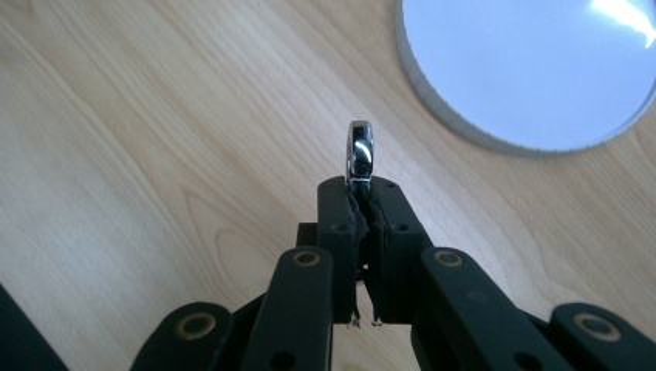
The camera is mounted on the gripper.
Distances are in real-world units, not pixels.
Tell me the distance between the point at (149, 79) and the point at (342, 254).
17.5cm
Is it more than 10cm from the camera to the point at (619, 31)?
yes
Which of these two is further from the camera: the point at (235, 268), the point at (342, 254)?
the point at (235, 268)
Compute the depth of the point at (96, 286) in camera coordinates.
17.5cm
